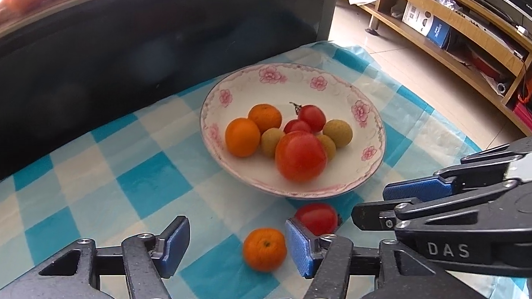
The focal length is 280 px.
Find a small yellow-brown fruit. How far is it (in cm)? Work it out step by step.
Location: (327, 143)
Edges: (322, 134), (333, 157)
Apparent span = sqrt((333 - 322)**2 + (157 - 134)**2) = 25 px
Actual span ~ 2.4 cm
Distance from the camera = focal length * actual span / apparent span = 280 * 2.4 / 25 = 26.9 cm
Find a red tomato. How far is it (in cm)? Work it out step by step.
Location: (300, 157)
Edges: (288, 133), (311, 179)
Apparent span = sqrt((311 - 288)**2 + (179 - 133)**2) = 51 px
Actual span ~ 4.2 cm
Distance from the camera = focal length * actual span / apparent span = 280 * 4.2 / 51 = 23.1 cm
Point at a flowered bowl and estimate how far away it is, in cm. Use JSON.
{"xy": [277, 84], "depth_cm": 32.2}
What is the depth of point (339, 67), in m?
0.373
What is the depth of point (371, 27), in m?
1.125
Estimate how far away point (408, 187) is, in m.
0.169
